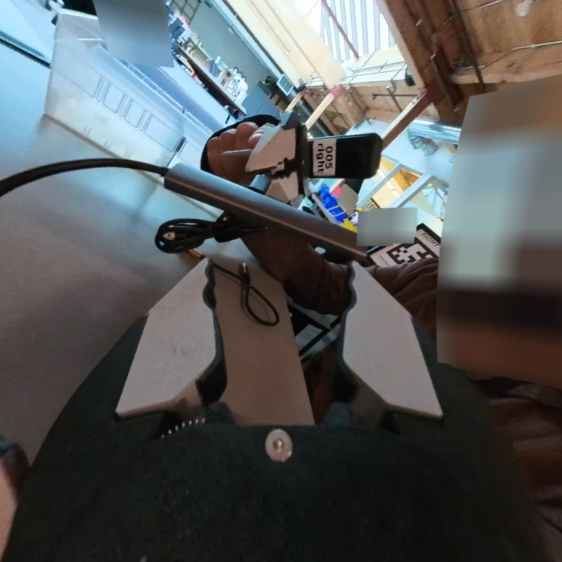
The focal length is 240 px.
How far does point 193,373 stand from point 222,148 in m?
0.25

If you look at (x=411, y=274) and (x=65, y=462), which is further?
(x=411, y=274)

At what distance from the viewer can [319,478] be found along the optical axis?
0.04 metres

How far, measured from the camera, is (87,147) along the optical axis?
0.966 feet

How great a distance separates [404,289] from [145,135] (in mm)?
466

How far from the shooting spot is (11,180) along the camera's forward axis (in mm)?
141

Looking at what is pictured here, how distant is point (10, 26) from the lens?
13.53 inches

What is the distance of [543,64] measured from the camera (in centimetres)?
249.4

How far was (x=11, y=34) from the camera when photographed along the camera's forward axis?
0.33 metres

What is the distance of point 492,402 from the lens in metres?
0.28

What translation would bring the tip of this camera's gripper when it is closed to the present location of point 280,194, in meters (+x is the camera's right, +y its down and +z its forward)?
(0.000, -0.060, 0.051)

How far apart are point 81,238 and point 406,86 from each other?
603.5 centimetres

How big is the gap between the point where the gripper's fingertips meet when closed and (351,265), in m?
0.05

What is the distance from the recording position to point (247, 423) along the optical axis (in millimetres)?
200

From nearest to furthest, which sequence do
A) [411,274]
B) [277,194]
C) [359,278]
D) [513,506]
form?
[513,506]
[359,278]
[277,194]
[411,274]

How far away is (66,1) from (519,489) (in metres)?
2.39

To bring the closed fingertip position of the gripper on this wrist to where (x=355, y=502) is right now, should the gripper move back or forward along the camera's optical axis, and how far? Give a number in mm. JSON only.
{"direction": "back", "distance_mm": 110}

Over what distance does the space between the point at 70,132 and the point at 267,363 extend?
369 mm

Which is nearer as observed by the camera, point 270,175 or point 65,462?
point 65,462

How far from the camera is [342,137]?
265 millimetres

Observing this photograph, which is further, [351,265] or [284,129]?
[284,129]

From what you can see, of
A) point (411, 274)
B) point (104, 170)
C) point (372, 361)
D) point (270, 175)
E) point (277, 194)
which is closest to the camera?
point (372, 361)

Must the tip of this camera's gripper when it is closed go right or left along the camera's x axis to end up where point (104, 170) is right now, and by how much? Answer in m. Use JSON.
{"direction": "left", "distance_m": 0.214}

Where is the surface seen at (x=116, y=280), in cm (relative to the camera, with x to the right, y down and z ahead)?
(-13.8, 0.0, 19.8)

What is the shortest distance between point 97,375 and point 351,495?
0.07 metres

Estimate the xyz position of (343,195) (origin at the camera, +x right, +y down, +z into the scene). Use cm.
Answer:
(69.0, -93.9, 260.4)

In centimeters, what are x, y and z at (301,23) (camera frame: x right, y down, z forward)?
(42.9, -528.1, 483.7)
